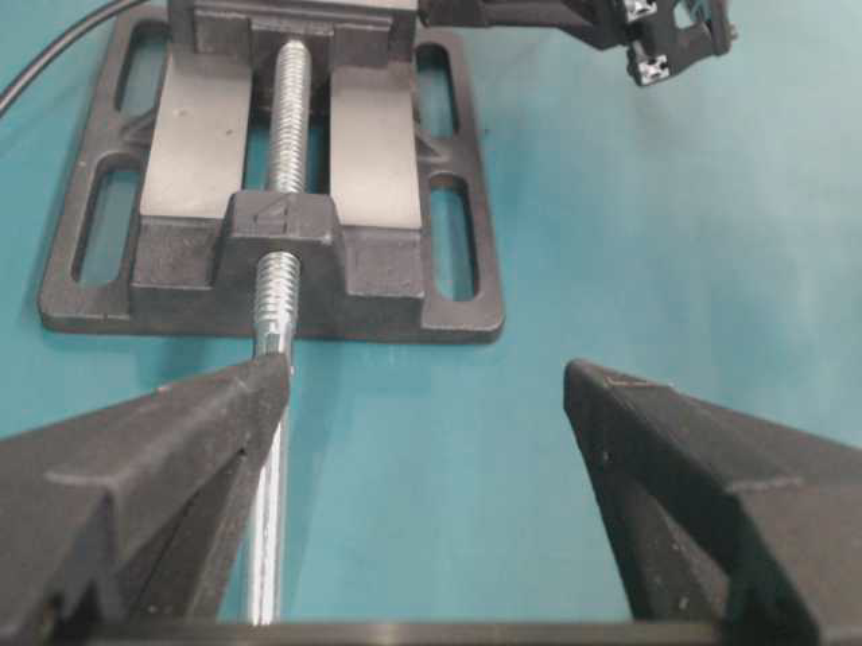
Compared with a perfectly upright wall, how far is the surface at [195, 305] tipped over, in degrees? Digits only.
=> 1
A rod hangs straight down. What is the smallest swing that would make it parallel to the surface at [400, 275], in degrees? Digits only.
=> 85
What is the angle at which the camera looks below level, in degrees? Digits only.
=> 51
